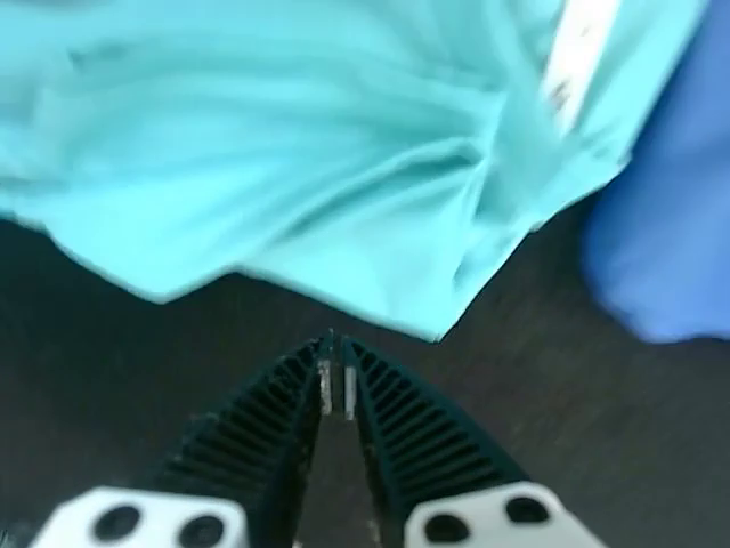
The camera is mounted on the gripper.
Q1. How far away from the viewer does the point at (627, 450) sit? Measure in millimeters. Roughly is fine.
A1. 229 millimetres

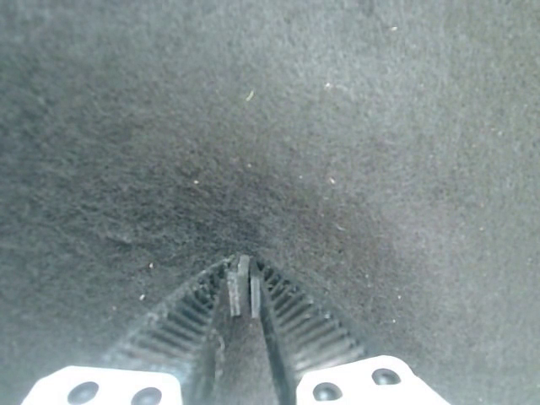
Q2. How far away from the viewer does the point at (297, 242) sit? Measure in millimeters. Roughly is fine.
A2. 136 millimetres

